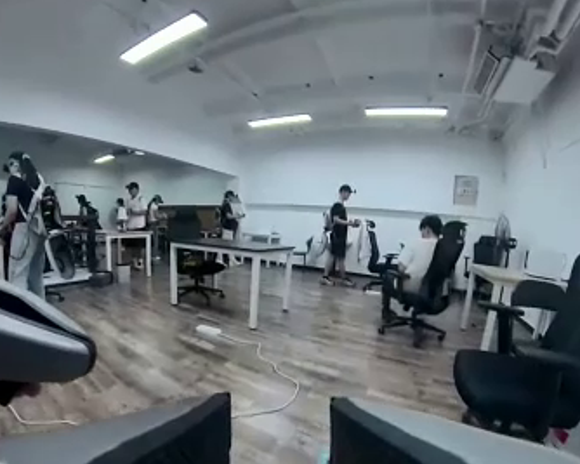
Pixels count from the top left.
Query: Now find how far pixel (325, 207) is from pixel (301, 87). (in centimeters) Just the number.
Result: 237.4
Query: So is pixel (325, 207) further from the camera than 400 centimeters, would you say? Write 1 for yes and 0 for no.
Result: 1
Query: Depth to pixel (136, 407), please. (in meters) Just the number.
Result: 1.051
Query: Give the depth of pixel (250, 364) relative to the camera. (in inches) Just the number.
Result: 65.5
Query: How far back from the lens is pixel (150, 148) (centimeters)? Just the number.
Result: 421.0
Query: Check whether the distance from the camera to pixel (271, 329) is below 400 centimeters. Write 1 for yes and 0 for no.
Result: 1
